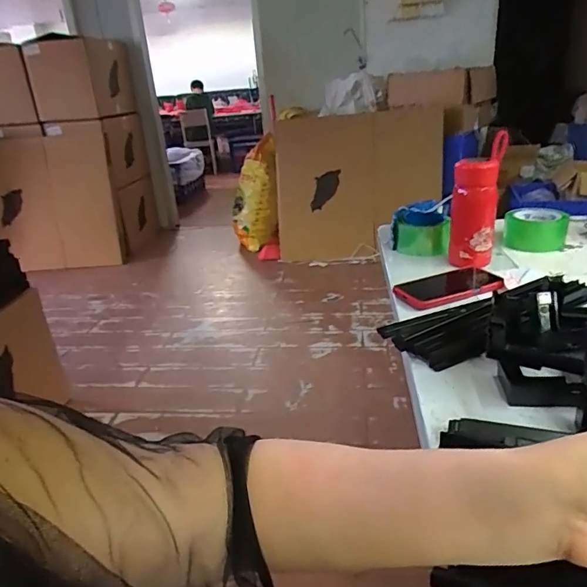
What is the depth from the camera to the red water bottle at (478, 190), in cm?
80.3
